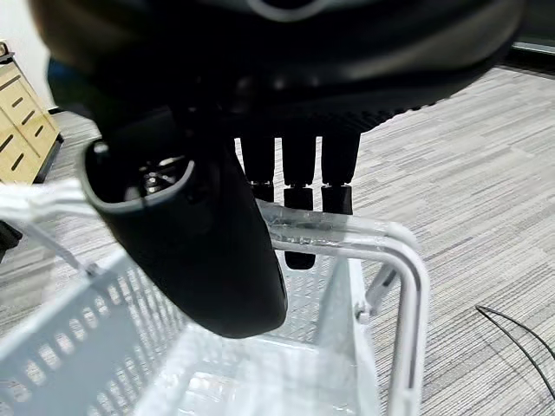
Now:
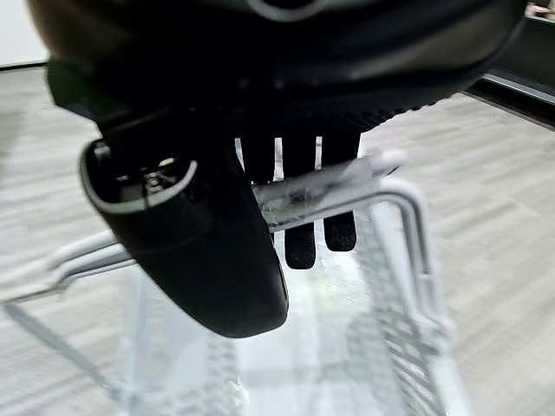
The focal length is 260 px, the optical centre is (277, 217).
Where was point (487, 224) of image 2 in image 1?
[471, 172]
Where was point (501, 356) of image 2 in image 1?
[463, 266]
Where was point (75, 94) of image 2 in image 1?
on the gripper
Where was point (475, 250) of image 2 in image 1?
[454, 193]
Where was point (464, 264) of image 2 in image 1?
[441, 205]
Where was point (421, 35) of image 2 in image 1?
on the gripper
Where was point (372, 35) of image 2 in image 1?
on the gripper
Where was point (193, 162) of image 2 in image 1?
on the gripper
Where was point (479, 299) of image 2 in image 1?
[451, 228]
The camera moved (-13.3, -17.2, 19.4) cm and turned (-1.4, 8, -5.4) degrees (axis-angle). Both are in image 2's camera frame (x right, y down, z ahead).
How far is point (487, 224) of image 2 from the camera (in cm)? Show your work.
Same point in image 1: (471, 172)
Lens distortion: small
With the camera's turn undone = (471, 172) rotated by (1.4, -8, 5.4) degrees = (423, 185)
Disparity in x = 423 − 487 = -64 px
Pixels from centre = 423 − 277 = 146 px
Depth = (focal length × move right − pixels from centre × move ahead) ÷ disparity = (260 × (-13.3) − 146 × 19.4) ÷ (-64) = (-3458 − 2832.4) ÷ (-64) = -6290.4 ÷ (-64) = 98.3 cm
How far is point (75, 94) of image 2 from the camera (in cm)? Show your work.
Same point in image 1: it moves with the camera, so can't triangulate
Estimated depth ≈ 5.4 cm
